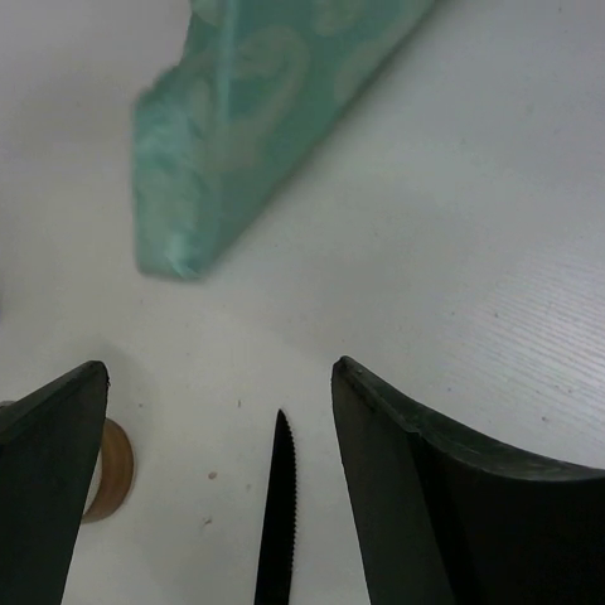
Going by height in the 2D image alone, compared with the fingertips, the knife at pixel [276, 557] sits lower.
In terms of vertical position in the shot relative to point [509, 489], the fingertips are further up.
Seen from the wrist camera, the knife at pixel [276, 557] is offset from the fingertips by 2.8 cm right.
